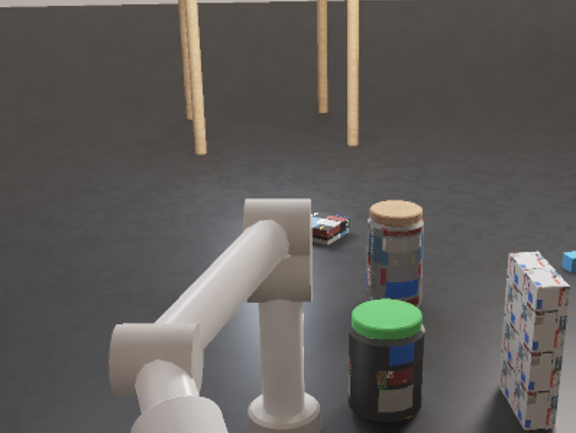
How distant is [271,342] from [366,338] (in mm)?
113

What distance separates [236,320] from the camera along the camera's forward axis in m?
1.243

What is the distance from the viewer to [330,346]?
1158mm

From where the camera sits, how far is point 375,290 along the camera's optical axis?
1240 millimetres

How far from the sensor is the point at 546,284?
0.898 meters

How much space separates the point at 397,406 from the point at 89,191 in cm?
106.5

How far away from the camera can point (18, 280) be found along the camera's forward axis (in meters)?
1.406

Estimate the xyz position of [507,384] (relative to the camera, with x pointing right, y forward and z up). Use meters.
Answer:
(0.264, 1.009, -0.203)

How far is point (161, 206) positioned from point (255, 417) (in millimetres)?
865

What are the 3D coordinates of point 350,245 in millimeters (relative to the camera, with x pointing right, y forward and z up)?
(111, 1513, -51)

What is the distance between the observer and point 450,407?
3.292 feet

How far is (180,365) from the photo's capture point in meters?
0.699

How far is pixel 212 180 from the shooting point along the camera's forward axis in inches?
74.88

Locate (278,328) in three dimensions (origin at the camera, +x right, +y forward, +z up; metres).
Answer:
(-0.010, 0.898, -0.117)

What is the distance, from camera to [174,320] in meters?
0.736
